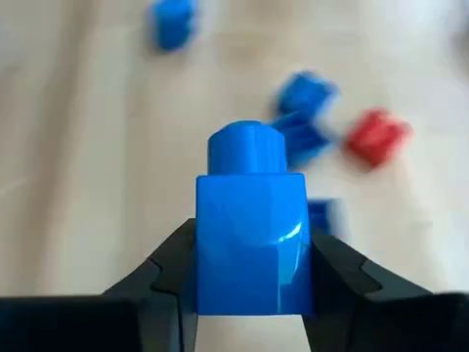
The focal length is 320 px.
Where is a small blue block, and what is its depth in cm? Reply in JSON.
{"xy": [252, 245], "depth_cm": 8.3}
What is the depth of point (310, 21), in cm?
29.3
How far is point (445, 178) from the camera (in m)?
0.231
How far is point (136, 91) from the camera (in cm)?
23.7
